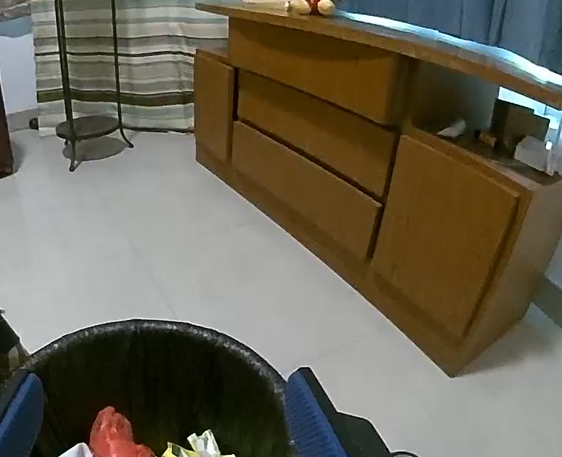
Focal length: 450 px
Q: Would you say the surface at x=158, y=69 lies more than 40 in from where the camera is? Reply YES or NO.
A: YES
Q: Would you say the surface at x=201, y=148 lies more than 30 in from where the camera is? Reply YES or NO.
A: YES
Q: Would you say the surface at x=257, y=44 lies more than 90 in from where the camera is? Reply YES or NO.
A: NO
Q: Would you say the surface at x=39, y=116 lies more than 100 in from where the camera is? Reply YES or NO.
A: NO
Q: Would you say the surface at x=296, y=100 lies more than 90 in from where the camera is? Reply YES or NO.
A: NO
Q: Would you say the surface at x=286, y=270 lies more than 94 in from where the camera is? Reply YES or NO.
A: NO
